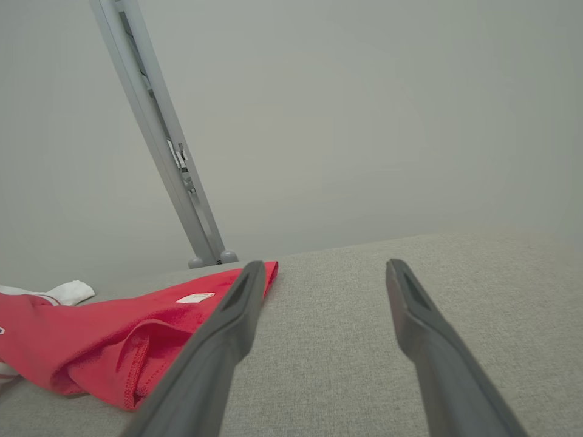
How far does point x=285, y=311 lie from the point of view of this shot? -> approx. 29.6 centimeters
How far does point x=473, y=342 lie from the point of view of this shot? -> approx. 21.7 centimeters
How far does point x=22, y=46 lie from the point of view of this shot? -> approx. 55.3 centimeters
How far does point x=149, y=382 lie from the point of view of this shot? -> approx. 21.2 centimeters
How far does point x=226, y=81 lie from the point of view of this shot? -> approx. 55.6 centimeters
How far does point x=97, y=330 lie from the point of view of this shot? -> approx. 26.4 centimeters
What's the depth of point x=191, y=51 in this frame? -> approx. 54.0 centimeters
